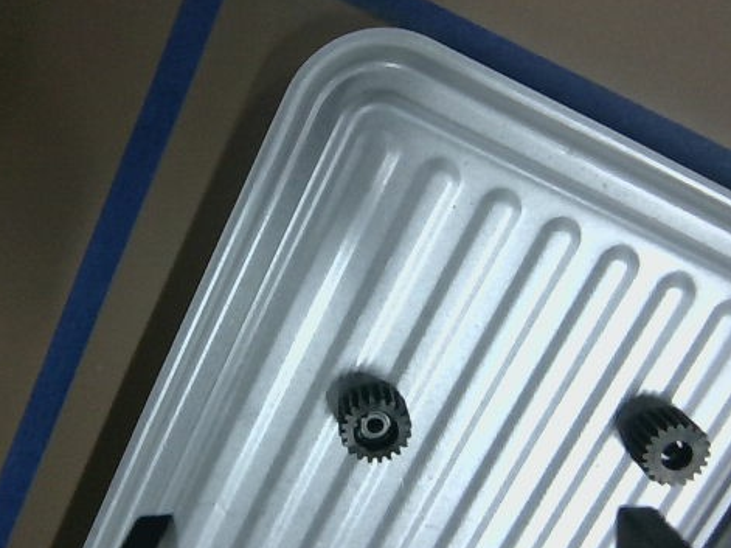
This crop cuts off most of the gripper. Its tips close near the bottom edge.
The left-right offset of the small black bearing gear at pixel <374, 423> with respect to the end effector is 0.1 cm left.
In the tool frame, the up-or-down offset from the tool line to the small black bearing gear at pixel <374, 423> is 0.4 cm up.
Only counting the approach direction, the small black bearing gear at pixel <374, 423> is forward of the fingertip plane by 6.0 cm.
